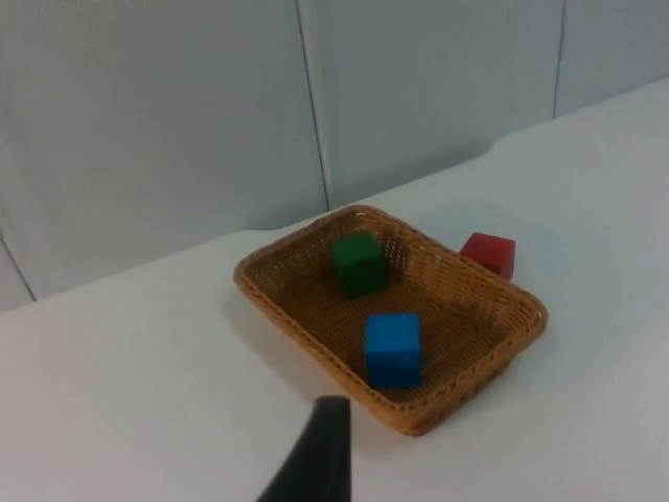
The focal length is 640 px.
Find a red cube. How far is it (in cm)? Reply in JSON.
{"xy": [493, 251], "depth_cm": 68.7}
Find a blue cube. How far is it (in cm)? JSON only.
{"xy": [393, 334], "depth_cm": 58.5}
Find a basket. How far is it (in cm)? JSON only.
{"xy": [479, 319], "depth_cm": 64.6}
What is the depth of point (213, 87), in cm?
74.3
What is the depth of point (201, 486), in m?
0.55
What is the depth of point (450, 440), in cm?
56.2
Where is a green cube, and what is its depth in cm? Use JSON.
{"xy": [359, 258], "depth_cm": 68.3}
